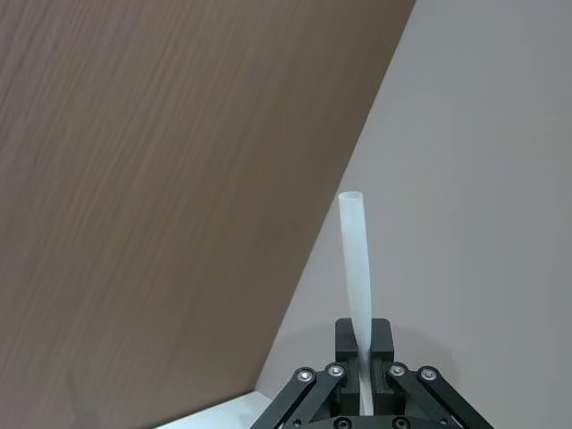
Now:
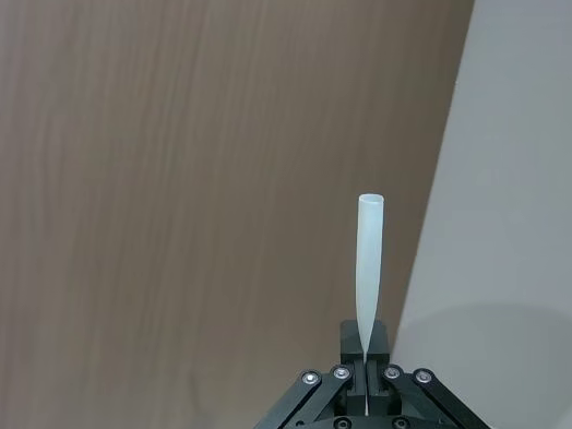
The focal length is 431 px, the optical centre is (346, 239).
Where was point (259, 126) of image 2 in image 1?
[146, 67]
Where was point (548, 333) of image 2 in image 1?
[420, 359]
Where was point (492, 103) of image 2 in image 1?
[404, 125]
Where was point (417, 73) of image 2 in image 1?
[337, 75]
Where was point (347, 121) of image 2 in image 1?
[254, 98]
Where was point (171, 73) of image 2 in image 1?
out of view
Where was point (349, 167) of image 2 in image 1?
[248, 149]
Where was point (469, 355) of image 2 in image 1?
hidden
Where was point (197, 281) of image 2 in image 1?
[24, 231]
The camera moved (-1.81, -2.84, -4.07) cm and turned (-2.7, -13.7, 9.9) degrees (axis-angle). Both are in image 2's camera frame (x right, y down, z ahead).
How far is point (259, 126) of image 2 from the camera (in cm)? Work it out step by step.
Same point in image 1: (146, 67)
Lens distortion: small
Corrected for the turn = (146, 67) rotated by (2.7, 13.7, -9.9) degrees = (232, 85)
Disparity in y = 85 - 126 = -41 px
Pixels from centre = 85 - 239 = -154 px
Depth = (focal length * move down - pixels from centre * move ahead) / disparity = (431 * (-2.84) - (-154) * (-4.07)) / (-41) = (-1224.04 - 626.78) / (-41) = -1850.82 / (-41) = 45.1 cm
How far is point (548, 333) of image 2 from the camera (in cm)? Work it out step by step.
Same point in image 1: (420, 359)
Lens distortion: small
Corrected for the turn = (420, 359) rotated by (2.7, 13.7, -9.9) degrees = (551, 321)
Disparity in y = 321 - 333 = -12 px
Pixels from centre = 321 - 239 = 82 px
Depth = (focal length * move down - pixels from centre * move ahead) / disparity = (431 * (-2.84) - 82 * (-4.07)) / (-12) = (-1224.04 - (-333.74)) / (-12) = -890.3 / (-12) = 74.2 cm
